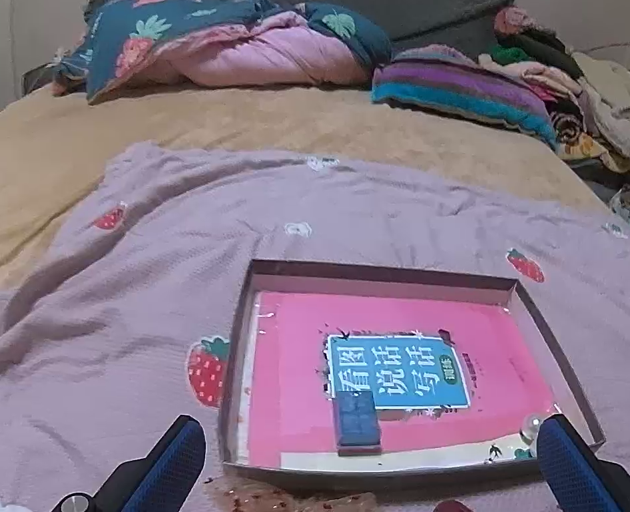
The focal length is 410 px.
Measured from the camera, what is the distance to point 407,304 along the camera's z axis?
1.418 ft

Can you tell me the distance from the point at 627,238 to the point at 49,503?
94.1cm

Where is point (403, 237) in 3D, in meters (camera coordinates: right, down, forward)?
(0.116, -0.026, 0.533)

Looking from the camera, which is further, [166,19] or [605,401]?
[166,19]

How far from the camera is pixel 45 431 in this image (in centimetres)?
26.1

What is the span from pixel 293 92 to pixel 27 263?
952mm

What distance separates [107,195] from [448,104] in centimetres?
97.8

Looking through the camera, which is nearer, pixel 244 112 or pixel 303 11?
pixel 244 112

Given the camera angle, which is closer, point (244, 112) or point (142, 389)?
point (142, 389)

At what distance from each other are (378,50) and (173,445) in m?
1.378

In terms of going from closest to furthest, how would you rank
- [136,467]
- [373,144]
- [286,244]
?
[136,467] → [286,244] → [373,144]

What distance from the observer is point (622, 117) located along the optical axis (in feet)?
4.393

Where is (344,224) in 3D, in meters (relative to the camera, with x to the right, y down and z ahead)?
(0.039, -0.042, 0.542)

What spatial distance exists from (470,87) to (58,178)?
1.110 meters

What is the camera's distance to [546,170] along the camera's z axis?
35.97 inches

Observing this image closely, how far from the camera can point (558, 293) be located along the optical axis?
1.527 feet

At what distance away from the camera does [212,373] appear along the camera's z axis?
334 mm

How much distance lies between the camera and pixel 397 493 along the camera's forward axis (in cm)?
25.4

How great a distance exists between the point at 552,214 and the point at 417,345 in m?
0.483

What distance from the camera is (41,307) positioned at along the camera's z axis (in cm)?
34.0

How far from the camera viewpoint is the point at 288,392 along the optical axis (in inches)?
12.82

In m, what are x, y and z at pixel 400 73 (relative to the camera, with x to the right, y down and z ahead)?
(0.243, -0.566, 1.154)

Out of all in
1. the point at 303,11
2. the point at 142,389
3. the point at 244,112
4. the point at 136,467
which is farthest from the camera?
the point at 303,11
